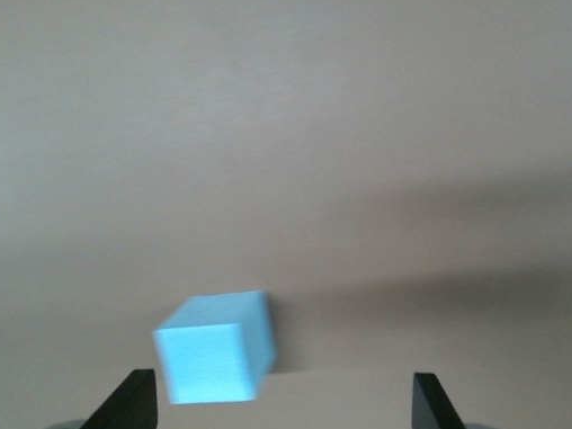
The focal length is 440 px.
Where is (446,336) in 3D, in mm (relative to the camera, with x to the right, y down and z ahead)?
(123, 94, 325)

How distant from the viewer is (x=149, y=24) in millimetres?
327

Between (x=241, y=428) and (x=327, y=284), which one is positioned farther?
(x=241, y=428)

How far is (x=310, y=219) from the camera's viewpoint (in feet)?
1.082

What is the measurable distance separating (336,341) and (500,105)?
0.213m

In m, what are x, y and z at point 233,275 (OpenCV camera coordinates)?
(-0.041, 0.049, 0.352)

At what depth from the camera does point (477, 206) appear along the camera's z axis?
0.302m

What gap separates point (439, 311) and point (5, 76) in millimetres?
384

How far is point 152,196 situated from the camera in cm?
35.2

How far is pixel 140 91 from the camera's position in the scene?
33.8 cm

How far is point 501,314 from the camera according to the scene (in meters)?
0.313

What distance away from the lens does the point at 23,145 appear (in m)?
0.365

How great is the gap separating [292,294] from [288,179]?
0.091 meters

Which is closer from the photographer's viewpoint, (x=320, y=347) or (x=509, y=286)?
(x=509, y=286)

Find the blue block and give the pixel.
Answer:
(215, 347)

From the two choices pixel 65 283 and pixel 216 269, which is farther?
pixel 65 283

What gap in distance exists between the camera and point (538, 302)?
0.305 meters

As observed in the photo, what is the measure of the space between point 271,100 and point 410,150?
106 mm
